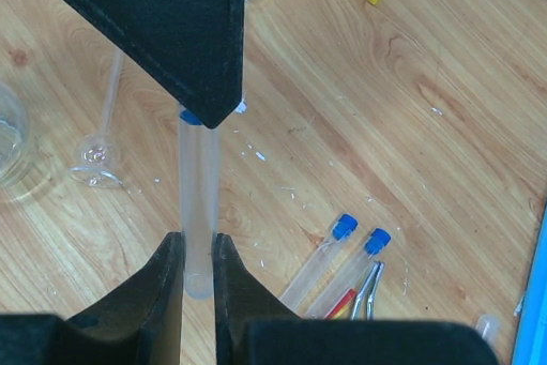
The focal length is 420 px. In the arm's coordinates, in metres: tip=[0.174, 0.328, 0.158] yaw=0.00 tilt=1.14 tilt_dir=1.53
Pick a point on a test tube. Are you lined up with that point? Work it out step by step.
Test tube: at (332, 244)
Where the gripper would land if lowered straight down: (200, 245)
Offset right in the image ≈ 0.101 m
Offset up in the image ≈ 0.023 m
Image right, in the arm's axes = (cos(yaw), sin(yaw)) = (cos(0.00), sin(0.00)) = (1.000, 0.000)
Image up, in the arm's axes = (-sin(yaw), cos(yaw)) = (0.000, 1.000)
Move = offset right * image right + offset up * image up = 0.101 * (1.000, 0.000) + 0.023 * (0.000, 1.000) = (0.101, 0.023) m
Target = tip + move = (0.174, 0.328) + (0.101, 0.023) = (0.275, 0.351) m
Length of the move = sqrt(0.101^2 + 0.023^2) = 0.104 m
Lined up (within 0.02 m)? 0.104 >= 0.02, so no
